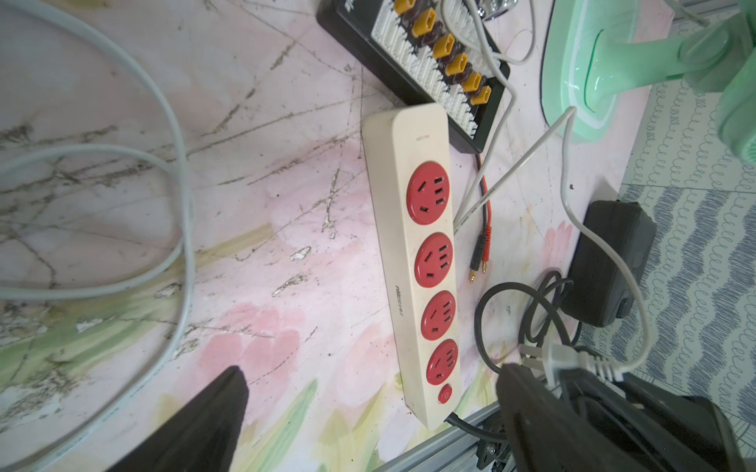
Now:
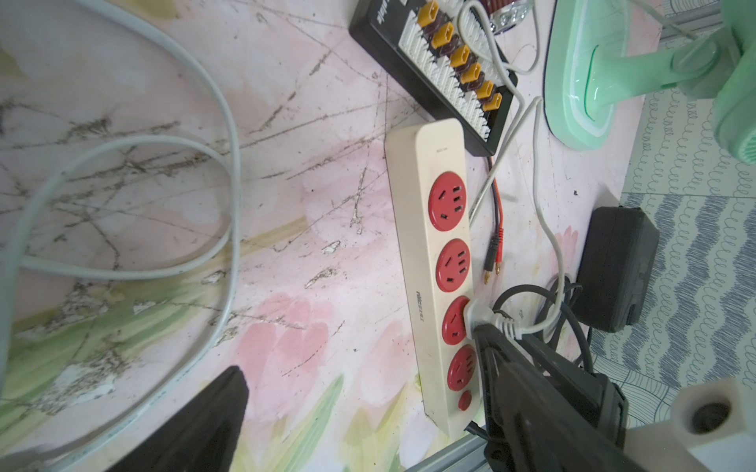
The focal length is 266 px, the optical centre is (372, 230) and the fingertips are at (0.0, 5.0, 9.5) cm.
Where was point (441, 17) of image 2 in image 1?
[422, 2]
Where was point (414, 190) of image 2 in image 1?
[391, 182]
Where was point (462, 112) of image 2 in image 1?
[445, 107]
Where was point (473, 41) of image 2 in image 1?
[460, 28]
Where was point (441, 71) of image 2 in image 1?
[422, 63]
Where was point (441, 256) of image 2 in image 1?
[421, 251]
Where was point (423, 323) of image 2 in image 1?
[403, 318]
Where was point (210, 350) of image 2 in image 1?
[167, 363]
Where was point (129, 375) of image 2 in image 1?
[78, 393]
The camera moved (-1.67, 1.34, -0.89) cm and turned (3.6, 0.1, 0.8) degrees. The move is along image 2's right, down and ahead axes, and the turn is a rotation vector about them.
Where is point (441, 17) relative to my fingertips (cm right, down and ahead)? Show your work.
Match in image 1: (422, 2)
Lens distortion: small
Corrected for the turn = (422, 2) rotated by (-3.6, -0.1, -0.8) degrees = (416, 29)
Parallax in x = 416 - 441 = -25 px
Pixels from centre = 416 - 372 = 44 px
Depth = (focal length × move right - pixels from centre × move ahead) / parallax = (266 × (-1.67) - 44 × (-0.89)) / (-25) = (-444.22 - (-39.16)) / (-25) = -405.06 / (-25) = 16.2 cm
Right of the camera ≈ 4.2 cm
Down from the camera ≈ -12.2 cm
Offset = (right, down, depth) - fingertips = (4.2, -12.2, 16.2) - (0.0, 5.0, 9.5) = (4.2, -17.2, 6.7) cm
Between the fingers? no
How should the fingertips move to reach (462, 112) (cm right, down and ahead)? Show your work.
Match in image 1: (445, 107)
Lens distortion: small
Corrected for the turn = (445, 107) rotated by (-3.6, -0.1, -0.8) degrees = (441, 126)
Parallax in x = 441 - 462 = -21 px
Pixels from centre = 441 - 372 = 69 px
Depth = (focal length × move right - pixels from centre × move ahead) / parallax = (266 × (-1.67) - 69 × (-0.89)) / (-21) = (-444.22 - (-61.41)) / (-21) = -382.81 / (-21) = 18.2 cm
Right of the camera ≈ 6.1 cm
Down from the camera ≈ -7.6 cm
Offset = (right, down, depth) - fingertips = (6.1, -7.6, 18.2) - (0.0, 5.0, 9.5) = (6.1, -12.6, 8.7) cm
Between the fingers? no
